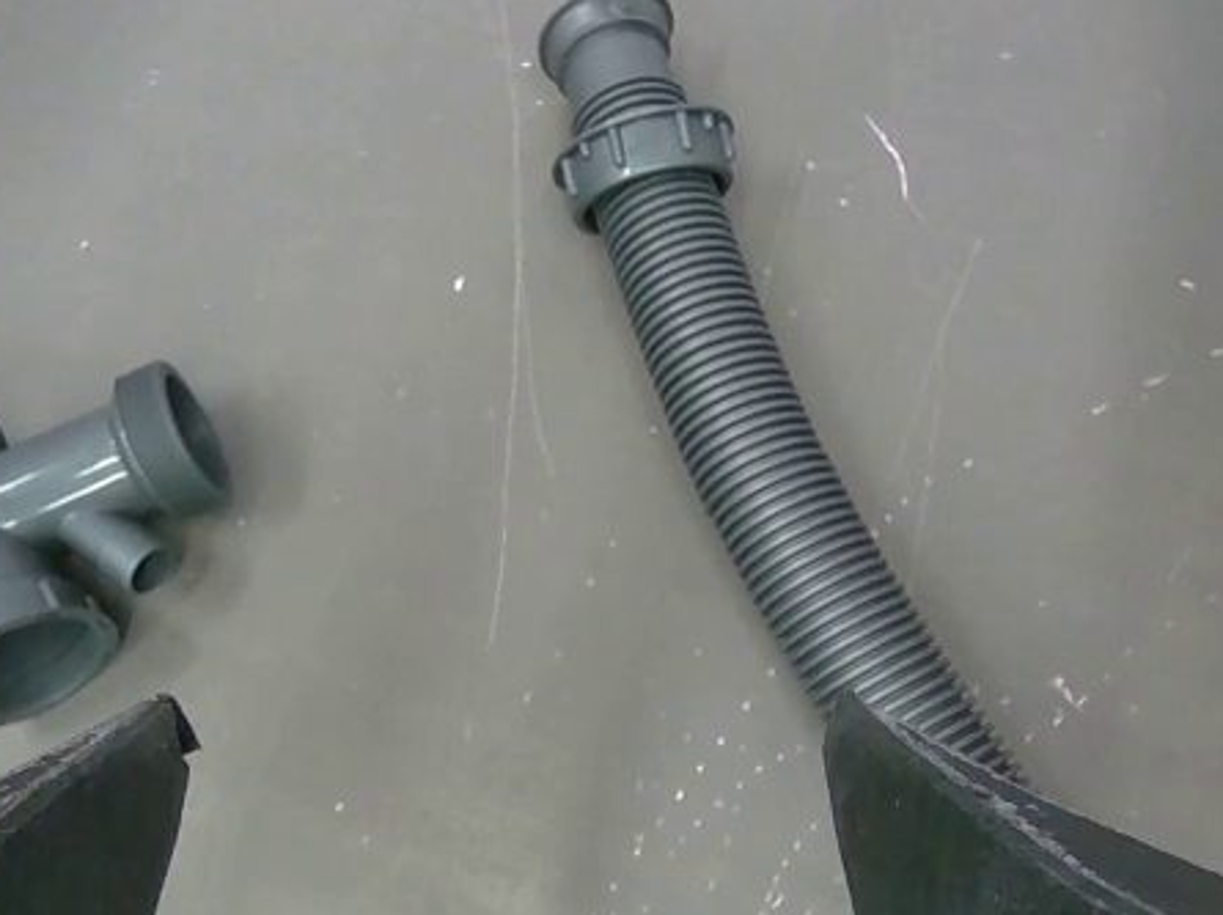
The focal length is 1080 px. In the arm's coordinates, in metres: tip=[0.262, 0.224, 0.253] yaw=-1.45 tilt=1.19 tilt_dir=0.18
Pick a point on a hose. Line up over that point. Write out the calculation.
Hose: at (759, 460)
Spot straight below the gripper: (604, 846)
Gap right in the image ≈ 0.057 m
Gap up in the image ≈ 0.123 m
Image right, in the arm's axes = (cos(yaw), sin(yaw)) = (cos(-1.45), sin(-1.45)) = (0.121, -0.993)
Image up, in the arm's axes = (-sin(yaw), cos(yaw)) = (0.993, 0.121)
Move = gap right * image right + gap up * image up = 0.057 * (0.121, -0.993) + 0.123 * (0.993, 0.121) = (0.129, -0.042) m
Goal = tip + move = (0.262, 0.224) + (0.129, -0.042) = (0.391, 0.182) m
Distance to move = sqrt(0.129^2 + (-0.042)^2) = 0.136 m
Lined up before the move (within 0.02 m)? 0.136 >= 0.02, so no
